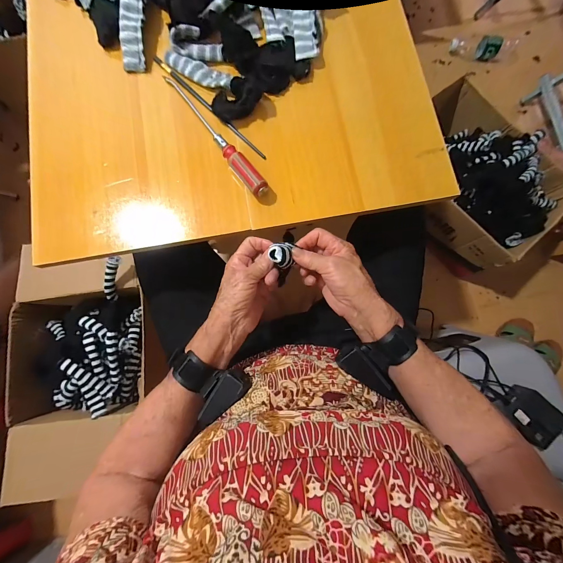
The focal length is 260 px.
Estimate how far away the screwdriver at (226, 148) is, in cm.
36.6
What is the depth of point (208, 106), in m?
0.383
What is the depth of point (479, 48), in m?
0.896
